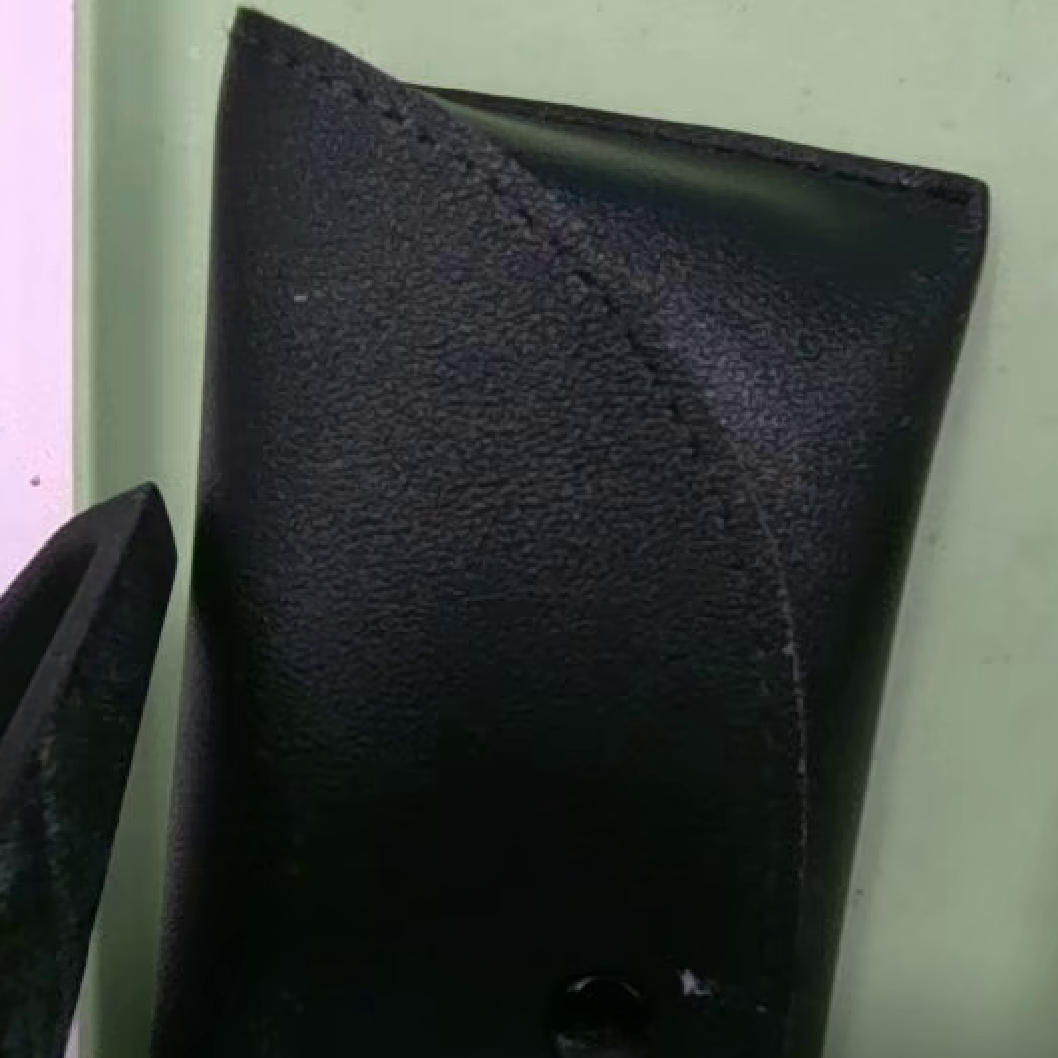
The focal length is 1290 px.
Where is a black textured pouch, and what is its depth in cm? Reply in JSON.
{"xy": [587, 323], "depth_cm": 10.8}
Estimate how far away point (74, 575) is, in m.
0.106
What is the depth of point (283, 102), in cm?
11.1
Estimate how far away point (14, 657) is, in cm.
9.6
